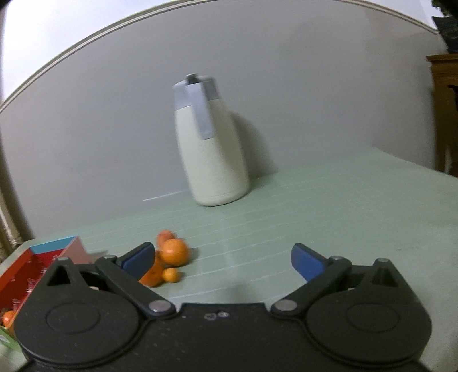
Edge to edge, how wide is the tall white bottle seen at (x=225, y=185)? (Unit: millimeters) 120 mm
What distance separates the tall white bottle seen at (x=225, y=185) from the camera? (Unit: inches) 16.6 in
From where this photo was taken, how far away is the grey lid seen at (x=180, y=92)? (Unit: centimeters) 37.8 cm
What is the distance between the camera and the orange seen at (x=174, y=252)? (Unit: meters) 0.265 m
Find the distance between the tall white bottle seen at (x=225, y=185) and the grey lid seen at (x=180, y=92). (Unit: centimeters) 20.6 cm
